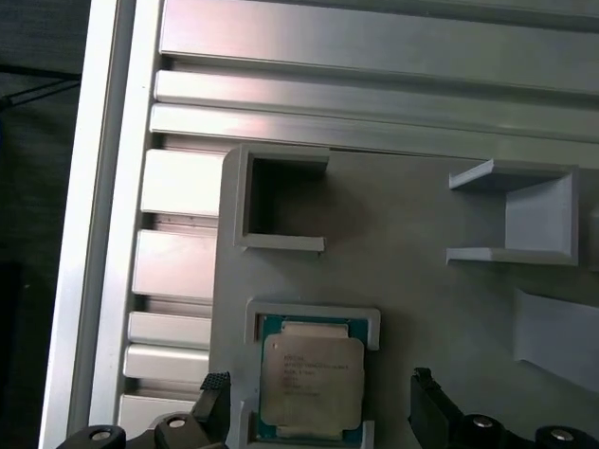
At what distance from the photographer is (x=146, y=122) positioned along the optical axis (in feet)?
0.60

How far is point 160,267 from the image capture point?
0.591ft

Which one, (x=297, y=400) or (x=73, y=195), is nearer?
(x=297, y=400)

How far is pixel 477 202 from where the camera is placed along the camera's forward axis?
0.18 metres

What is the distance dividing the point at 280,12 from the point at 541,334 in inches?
7.57

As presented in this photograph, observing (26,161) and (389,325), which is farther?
(26,161)

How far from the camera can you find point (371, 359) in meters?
0.17

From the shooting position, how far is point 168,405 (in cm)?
17.5

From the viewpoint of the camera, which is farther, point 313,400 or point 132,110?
point 132,110

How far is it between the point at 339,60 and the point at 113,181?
12.7cm

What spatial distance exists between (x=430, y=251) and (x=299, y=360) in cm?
7.7

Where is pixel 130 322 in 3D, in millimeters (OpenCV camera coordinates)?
(-81, 47, 179)

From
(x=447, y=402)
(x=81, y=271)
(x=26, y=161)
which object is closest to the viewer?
(x=447, y=402)

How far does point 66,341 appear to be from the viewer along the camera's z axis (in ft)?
0.58

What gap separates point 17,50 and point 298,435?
1.37 metres

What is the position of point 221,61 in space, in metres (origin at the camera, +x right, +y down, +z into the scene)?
(-0.039, -0.082, 0.188)

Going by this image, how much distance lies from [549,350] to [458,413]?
6.9 cm

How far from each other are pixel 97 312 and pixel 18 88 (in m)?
1.10

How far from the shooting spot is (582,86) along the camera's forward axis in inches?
7.38

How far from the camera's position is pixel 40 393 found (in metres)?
1.00

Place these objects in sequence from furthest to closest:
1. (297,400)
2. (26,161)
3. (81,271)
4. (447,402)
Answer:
(26,161), (81,271), (297,400), (447,402)

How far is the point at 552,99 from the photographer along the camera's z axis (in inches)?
7.41

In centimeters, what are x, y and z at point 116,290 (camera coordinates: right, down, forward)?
(-8.8, 3.2, 17.9)
